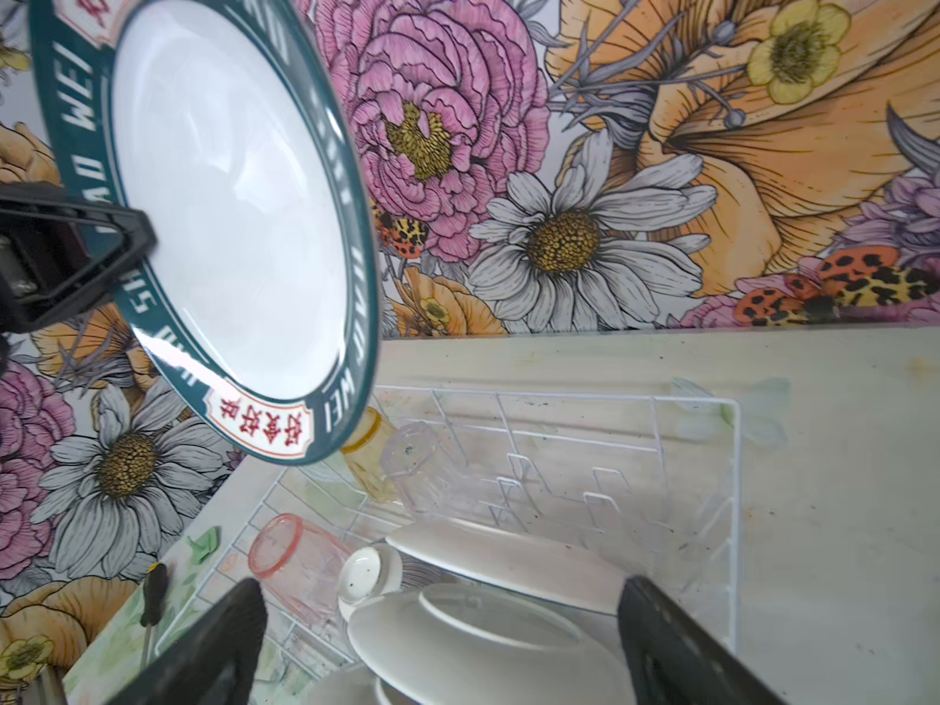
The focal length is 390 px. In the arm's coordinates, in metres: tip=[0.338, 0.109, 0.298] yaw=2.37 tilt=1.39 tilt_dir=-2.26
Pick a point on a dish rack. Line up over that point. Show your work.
Dish rack: pixel (584, 468)
Going straight down, the gripper lands: below the image
Error right in the image ≈ 0.036 m
Error up in the image ≈ 0.232 m
Image right, in the arm's axes = (cos(yaw), sin(yaw)) = (cos(2.37), sin(2.37)) = (-0.717, 0.697)
Image up, in the arm's axes = (-sin(yaw), cos(yaw)) = (-0.697, -0.717)
Move = error right · image right + error up · image up = 0.036 · (-0.717, 0.697) + 0.232 · (-0.697, -0.717) = (-0.188, -0.141) m
Target = tip + move = (0.338, 0.109) + (-0.188, -0.141) = (0.150, -0.032) m
Distance to move = √((-0.188)² + (-0.141)²) = 0.235 m
Lined up before moving (within 0.02 m)? 0.235 ≥ 0.02, so no
